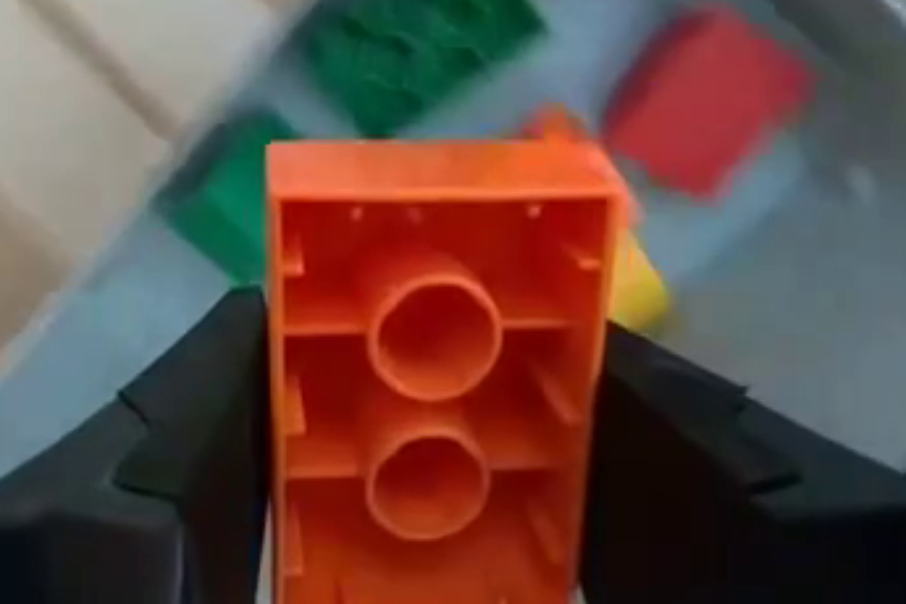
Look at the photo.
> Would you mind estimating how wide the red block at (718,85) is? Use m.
Side to side, the width of the red block at (718,85) is about 0.036 m.
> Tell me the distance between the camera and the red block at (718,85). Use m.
The z-distance from the camera to the red block at (718,85) is 0.201 m.
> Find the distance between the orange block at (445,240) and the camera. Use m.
In this image, the depth of the orange block at (445,240) is roughly 0.089 m.
